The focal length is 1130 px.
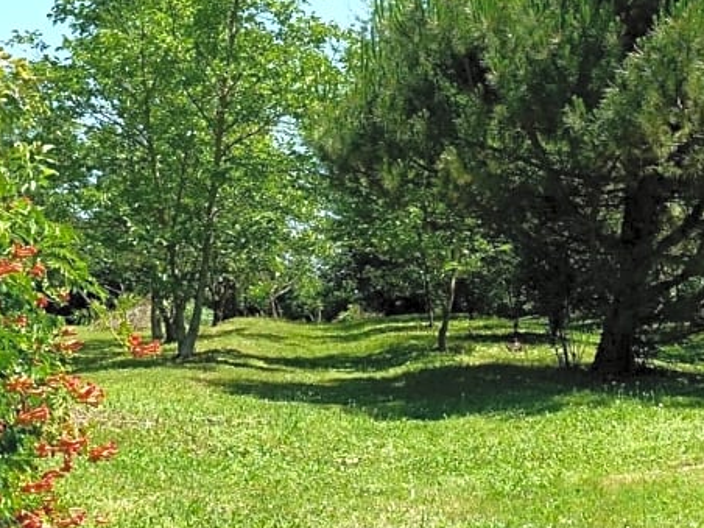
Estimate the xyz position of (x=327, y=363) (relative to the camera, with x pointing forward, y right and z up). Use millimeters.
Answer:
(22276, -455, -1922)

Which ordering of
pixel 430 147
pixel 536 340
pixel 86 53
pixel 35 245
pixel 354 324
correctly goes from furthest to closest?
1. pixel 354 324
2. pixel 536 340
3. pixel 86 53
4. pixel 430 147
5. pixel 35 245

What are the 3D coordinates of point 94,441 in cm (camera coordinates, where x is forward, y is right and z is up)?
(982, -216, -148)

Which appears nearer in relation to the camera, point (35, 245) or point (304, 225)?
point (35, 245)

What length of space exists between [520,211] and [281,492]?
750 centimetres

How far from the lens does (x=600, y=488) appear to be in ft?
26.8

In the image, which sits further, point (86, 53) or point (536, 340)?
point (536, 340)

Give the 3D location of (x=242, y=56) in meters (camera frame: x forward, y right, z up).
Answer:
(20.19, -1.98, 3.74)

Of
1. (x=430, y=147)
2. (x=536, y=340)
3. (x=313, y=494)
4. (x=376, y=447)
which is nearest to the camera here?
(x=313, y=494)

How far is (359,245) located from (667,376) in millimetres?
8856

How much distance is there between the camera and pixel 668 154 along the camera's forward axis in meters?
13.0

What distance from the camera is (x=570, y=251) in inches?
611

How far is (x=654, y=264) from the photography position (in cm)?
1474

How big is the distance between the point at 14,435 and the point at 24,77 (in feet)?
6.82

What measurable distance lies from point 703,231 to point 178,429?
730cm

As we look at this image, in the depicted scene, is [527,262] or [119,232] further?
[119,232]

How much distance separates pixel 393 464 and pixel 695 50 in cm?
613

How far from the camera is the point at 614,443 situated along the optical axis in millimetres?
10190

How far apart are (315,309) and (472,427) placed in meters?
31.2

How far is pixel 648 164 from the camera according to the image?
13.4 metres

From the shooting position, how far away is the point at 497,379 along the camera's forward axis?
1684cm

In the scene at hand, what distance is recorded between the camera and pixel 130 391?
14440 millimetres

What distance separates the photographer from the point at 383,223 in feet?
71.1
